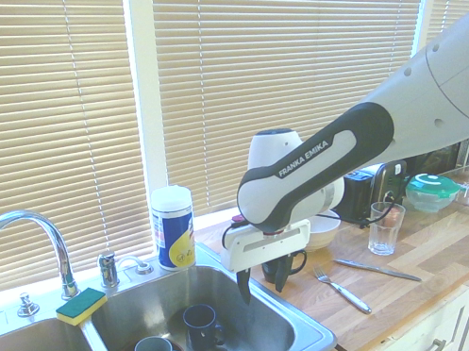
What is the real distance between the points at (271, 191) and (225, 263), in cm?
22.5
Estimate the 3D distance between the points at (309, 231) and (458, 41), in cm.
44.5
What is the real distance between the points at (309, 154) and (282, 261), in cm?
35.7
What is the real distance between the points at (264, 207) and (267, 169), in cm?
5.3
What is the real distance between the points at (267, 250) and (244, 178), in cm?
21.3
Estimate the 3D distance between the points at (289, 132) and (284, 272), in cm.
30.3
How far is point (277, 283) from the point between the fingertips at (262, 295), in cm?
4.4
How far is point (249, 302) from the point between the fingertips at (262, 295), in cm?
4.5
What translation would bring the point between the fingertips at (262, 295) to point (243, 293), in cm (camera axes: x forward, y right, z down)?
-3.2, -4.5, -1.1
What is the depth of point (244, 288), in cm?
73.8
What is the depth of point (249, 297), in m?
0.75
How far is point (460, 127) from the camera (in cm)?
37.5
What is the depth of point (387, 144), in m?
0.40
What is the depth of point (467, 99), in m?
0.36
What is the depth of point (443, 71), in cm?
36.1
